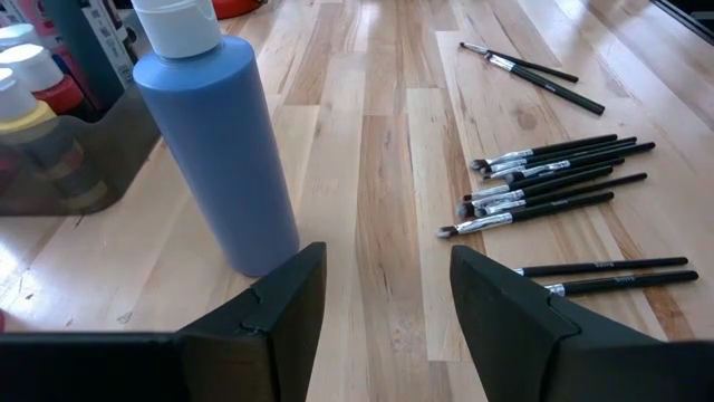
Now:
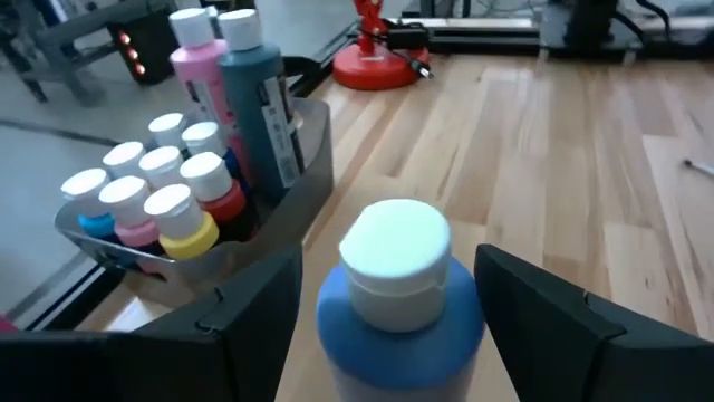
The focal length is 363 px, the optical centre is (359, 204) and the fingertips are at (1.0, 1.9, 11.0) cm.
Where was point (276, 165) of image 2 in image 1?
[113, 71]
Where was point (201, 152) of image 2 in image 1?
[17, 45]
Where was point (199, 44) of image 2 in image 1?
out of view
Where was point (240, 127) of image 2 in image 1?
[65, 38]
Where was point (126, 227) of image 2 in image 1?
out of view
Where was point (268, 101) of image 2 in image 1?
[87, 2]
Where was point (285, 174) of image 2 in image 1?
[125, 81]
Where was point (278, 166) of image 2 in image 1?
[116, 73]
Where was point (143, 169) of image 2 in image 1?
out of view
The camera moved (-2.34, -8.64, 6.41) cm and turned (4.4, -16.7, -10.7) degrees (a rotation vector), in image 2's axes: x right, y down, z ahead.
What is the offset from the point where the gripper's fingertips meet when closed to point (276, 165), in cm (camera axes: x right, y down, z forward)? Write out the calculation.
Match in image 1: (113, 71)
Lens distortion: small
Corrected for the turn = (113, 71) rotated by (-4.4, 16.7, 10.7) degrees = (270, 88)
Shift in y = 88 − 165 = -77 px
Pixels from centre = 88 − 204 = -116 px
Depth = (focal length × move down − pixels from centre × move ahead) ÷ shift = (363 × (-8.64) − (-116) × 6.41) ÷ (-77) = (-3136.32 − (-743.56)) ÷ (-77) = -2392.76 ÷ (-77) = 31.1 cm
Right of the camera = (x − centre x) × depth ÷ focal length = (276 − 359) × 31.1 ÷ 363 = -7.1 cm
Down from the camera = (y − centre y) × depth ÷ focal length = (165 − 204) × 31.1 ÷ 363 = -3.3 cm
From the fingertips = (right, down, depth) − fingertips = (-7.1, -3.3, 31.1) − (1.0, 1.9, 11.0) = (-8.1, -5.2, 20.1) cm
Between the fingers? no
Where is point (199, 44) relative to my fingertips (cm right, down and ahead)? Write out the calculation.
Match in image 1: out of view, so can't triangulate
Depth ≈ 28.3 cm
Right of the camera ≈ -12.6 cm
Down from the camera ≈ -12.6 cm
From the fingertips = (right, down, depth) − fingertips = (-12.6, -12.6, 28.3) − (1.0, 1.9, 11.0) = (-13.6, -14.5, 17.3) cm
Between the fingers? no
